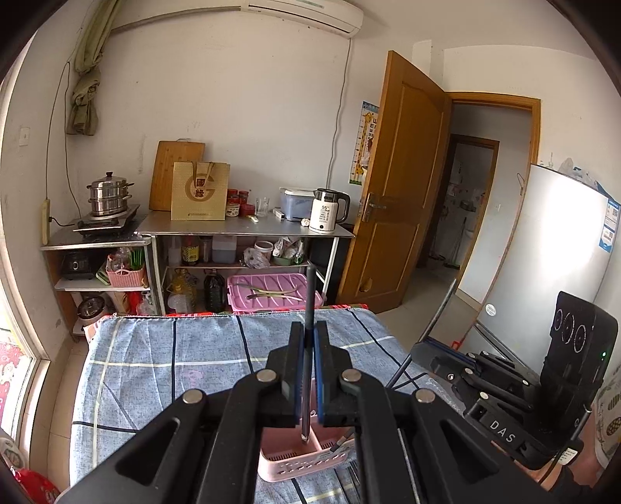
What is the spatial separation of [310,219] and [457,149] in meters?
2.852

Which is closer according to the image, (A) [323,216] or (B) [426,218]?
(A) [323,216]

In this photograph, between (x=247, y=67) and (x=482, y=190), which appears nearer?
(x=247, y=67)

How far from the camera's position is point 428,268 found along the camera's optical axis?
10.597ft

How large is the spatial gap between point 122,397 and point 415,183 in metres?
1.818

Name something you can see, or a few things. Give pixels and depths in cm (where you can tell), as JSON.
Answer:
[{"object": "dark chopstick", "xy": [309, 309]}, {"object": "table", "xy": [155, 361], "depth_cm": 39.1}, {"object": "pink utensil basket", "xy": [303, 461], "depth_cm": 22.8}]

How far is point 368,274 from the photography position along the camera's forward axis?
1.650 m

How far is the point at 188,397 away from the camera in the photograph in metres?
0.063

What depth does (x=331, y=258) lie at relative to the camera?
1.412 m

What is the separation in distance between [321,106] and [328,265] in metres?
1.104

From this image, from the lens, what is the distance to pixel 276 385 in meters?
0.075

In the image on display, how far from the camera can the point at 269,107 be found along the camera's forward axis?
1.271 metres

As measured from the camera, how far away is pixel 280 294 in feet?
4.574

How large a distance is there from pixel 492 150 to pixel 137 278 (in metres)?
3.615

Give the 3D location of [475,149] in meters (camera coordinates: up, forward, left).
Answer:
(1.547, 2.290, -2.227)

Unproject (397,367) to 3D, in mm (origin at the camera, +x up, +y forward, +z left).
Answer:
(-238, 499, -213)

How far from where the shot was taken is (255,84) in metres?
1.166

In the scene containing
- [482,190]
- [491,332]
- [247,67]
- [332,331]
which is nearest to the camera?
[332,331]
